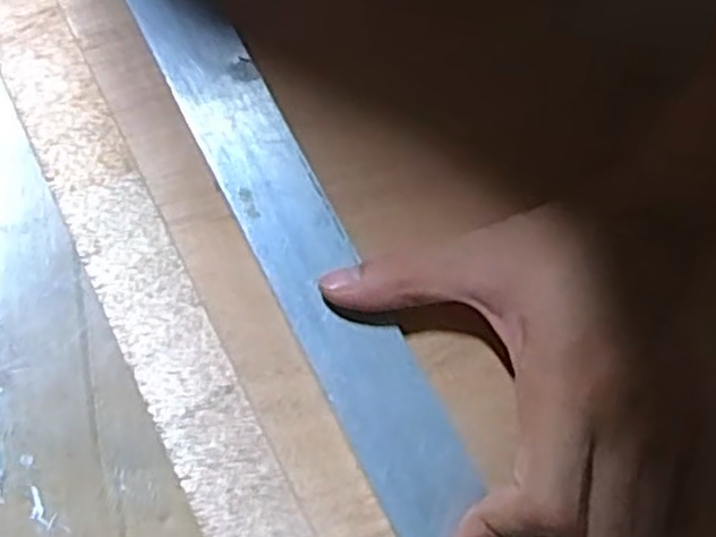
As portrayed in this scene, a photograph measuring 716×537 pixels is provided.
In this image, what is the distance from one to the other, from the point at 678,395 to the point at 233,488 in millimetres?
159

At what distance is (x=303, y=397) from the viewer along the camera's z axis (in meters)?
0.303

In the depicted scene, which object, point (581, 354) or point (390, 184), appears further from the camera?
point (390, 184)

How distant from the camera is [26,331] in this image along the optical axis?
30.0cm

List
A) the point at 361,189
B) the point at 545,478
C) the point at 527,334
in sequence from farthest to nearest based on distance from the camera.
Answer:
the point at 361,189, the point at 527,334, the point at 545,478

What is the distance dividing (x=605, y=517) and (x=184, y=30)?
247 millimetres

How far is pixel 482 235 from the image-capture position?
1.016 feet

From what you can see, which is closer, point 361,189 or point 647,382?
point 647,382

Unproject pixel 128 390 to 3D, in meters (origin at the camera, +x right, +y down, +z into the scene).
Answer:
(-0.089, 0.047, 0.301)

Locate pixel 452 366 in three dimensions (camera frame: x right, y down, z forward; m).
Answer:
(0.035, 0.038, 0.320)

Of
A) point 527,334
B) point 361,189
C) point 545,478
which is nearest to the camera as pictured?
point 545,478

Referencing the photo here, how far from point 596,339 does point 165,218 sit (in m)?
0.165

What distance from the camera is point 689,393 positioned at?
0.999ft

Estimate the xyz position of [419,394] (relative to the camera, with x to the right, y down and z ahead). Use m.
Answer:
(0.022, 0.047, 0.308)

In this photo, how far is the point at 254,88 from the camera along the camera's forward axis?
335mm

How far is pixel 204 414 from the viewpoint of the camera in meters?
0.298

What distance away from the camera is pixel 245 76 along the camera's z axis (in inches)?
13.26

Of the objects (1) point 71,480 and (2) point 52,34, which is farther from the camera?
(2) point 52,34

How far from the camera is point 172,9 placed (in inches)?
13.51

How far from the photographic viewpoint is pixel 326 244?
1.052ft

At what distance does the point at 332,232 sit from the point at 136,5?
0.436 feet

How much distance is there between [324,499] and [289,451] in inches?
0.82

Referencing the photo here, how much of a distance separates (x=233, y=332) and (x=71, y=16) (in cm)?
15.9
